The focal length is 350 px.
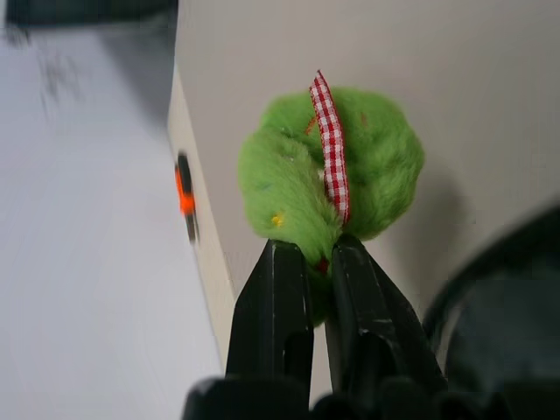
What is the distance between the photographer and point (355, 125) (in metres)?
0.10

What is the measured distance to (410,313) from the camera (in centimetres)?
6.7

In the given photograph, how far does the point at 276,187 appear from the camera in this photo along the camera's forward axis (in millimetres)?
87

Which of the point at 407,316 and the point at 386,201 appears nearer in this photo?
the point at 407,316

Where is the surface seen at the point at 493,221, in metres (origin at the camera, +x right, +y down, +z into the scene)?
(0.076, 0.003, 0.122)

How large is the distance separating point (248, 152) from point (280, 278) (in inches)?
1.63

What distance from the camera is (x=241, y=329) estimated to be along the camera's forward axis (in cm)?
6.3

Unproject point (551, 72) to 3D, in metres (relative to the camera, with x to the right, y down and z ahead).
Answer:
(0.086, -0.045, 0.107)

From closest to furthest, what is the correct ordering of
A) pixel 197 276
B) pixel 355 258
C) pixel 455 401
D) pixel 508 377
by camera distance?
pixel 455 401, pixel 355 258, pixel 508 377, pixel 197 276

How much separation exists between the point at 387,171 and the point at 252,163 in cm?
3.7

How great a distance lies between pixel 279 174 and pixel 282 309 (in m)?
0.04

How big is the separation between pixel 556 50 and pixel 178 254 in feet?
2.11

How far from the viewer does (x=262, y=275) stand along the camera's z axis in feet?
0.24

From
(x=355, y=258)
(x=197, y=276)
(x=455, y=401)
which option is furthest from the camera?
(x=197, y=276)

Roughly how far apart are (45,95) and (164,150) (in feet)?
0.94

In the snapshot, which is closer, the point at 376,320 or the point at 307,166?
the point at 376,320

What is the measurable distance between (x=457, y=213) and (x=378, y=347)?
0.296 feet

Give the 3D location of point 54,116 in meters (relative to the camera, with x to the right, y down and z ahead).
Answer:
(-0.485, -0.210, 0.737)

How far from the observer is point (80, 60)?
2.665ft

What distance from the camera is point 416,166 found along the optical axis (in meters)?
0.10

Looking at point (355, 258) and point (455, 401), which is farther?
point (355, 258)

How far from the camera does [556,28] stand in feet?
0.35

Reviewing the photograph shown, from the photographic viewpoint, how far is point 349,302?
0.218ft
